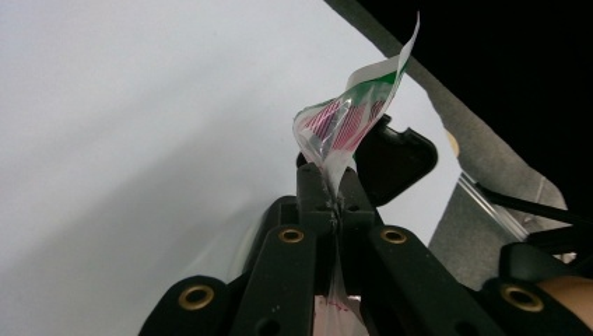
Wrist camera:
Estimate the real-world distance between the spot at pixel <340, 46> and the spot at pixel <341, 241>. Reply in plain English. My estimate is 382 mm.
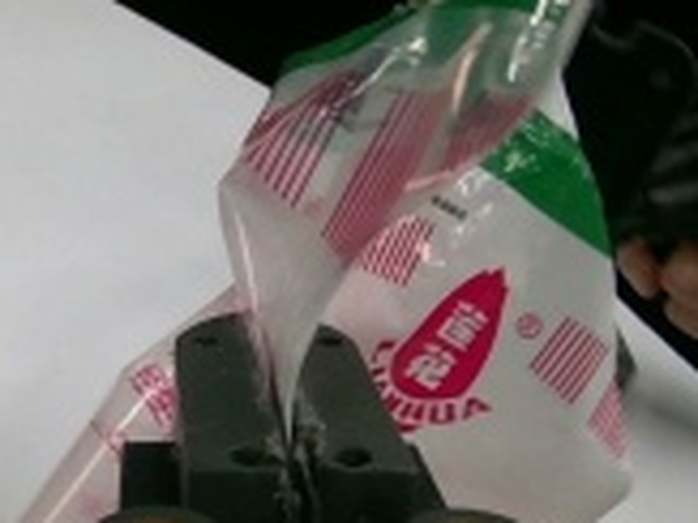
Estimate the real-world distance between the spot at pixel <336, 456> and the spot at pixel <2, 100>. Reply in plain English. My estimate is 413 mm.
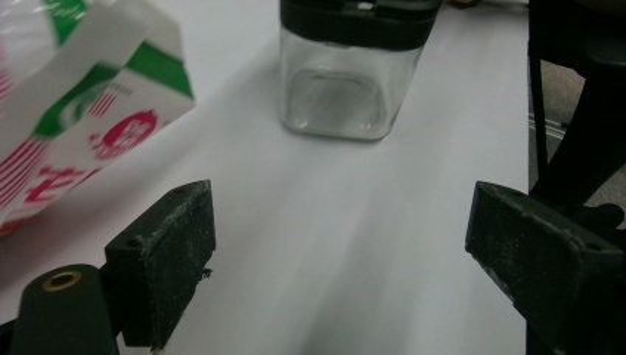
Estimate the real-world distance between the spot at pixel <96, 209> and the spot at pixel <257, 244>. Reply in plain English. My estimate is 85 mm.
